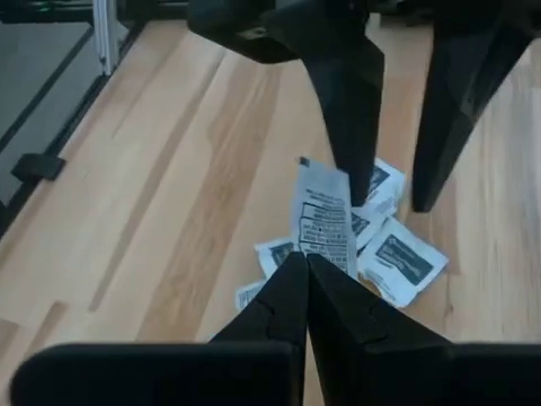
(1) How far does the camera sit from the surface at (361, 173), in millimeters? Just the number.
Solution: 142
(2) I need the depth offset of the surface at (124, 79) relative to the surface at (460, 71), please. Measure in millimeters. Just the number.
Solution: 334
(3) Which one's further back, the surface at (396, 273) or the surface at (168, 220)?
Solution: surface at (168, 220)
